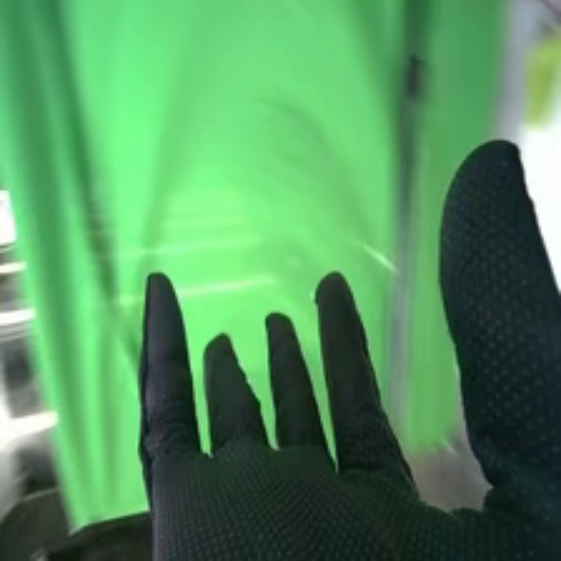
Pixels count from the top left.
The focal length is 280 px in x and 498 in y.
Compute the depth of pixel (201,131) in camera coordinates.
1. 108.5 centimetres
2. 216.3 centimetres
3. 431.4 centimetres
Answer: 1
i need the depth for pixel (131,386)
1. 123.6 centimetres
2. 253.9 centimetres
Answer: 1
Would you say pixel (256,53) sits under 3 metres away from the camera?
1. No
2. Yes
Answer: 2
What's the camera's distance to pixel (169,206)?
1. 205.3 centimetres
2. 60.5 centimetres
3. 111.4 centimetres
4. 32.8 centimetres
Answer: 3
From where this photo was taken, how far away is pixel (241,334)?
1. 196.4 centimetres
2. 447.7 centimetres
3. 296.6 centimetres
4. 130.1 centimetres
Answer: 4
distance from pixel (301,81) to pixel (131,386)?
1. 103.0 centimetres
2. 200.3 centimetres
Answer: 1
